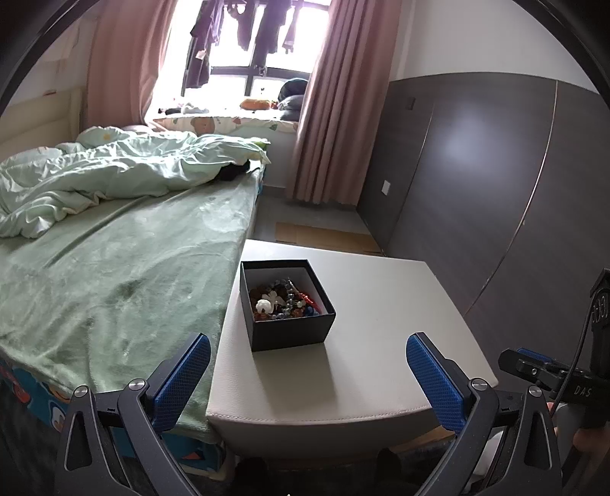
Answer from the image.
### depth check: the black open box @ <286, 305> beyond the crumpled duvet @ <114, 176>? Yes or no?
No.

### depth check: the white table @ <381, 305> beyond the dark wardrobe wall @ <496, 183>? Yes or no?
No.

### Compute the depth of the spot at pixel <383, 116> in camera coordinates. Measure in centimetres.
144.1 centimetres.

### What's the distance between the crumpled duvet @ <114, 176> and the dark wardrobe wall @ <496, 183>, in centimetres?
125.6 centimetres.

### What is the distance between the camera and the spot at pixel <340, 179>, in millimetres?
1712 millimetres.

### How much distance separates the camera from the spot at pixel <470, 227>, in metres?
0.724 metres.

